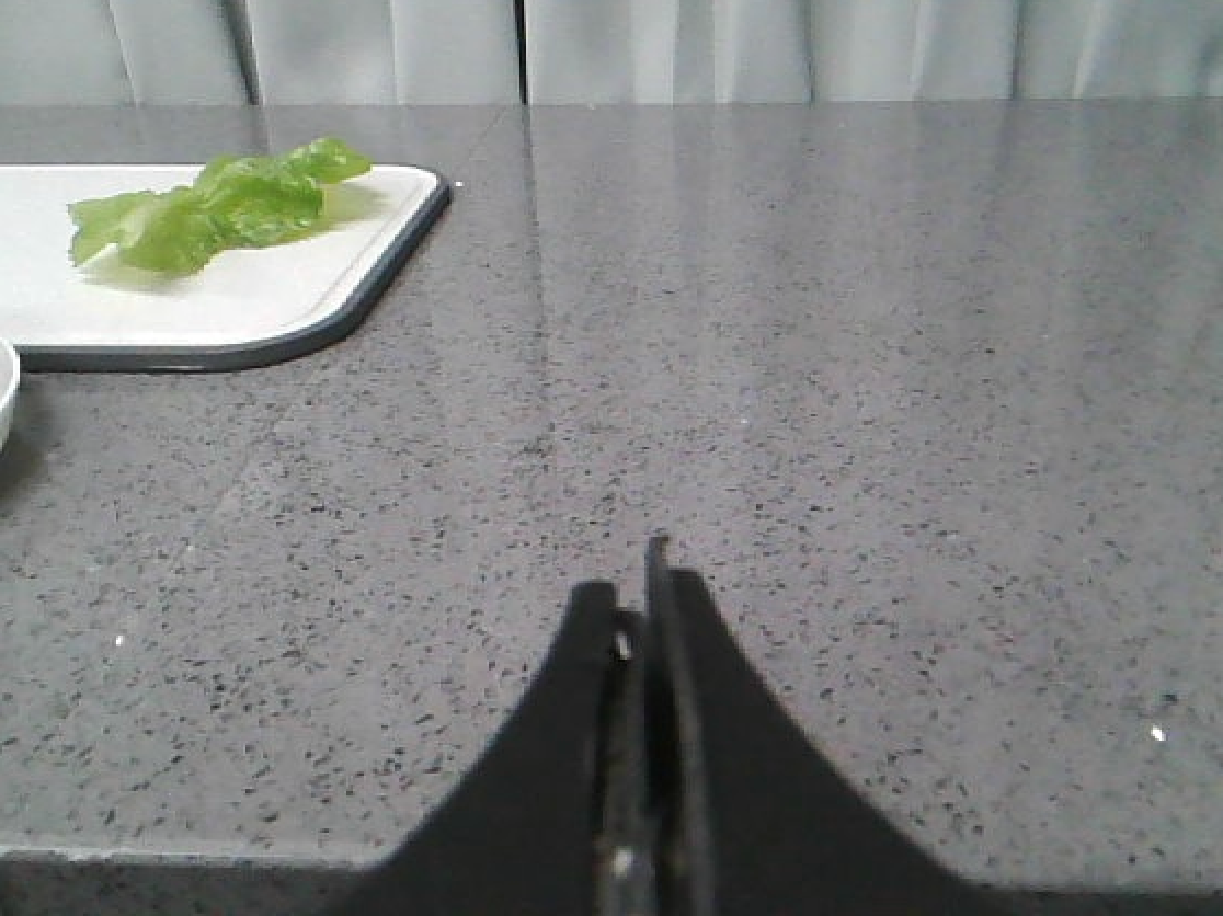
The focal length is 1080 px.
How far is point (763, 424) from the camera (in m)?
0.335
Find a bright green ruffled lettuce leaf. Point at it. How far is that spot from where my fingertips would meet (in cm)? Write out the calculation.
Where the fingertips would meet: at (647, 661), depth ≈ 11.7 cm
Bright green ruffled lettuce leaf: at (248, 202), depth ≈ 48.5 cm
Ahead = object depth − fingertip depth = 48.5 − 11.7 = 36.8 cm
Right of the fingertips ≈ -16.9 cm
Down from the fingertips ≈ -10.5 cm
Straight-line distance = √(ahead² + right² + down²) = √(36.8² + (-16.9)² + (-10.5)²) = 41.8 cm
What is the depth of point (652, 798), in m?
0.100
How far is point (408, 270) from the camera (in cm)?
46.6
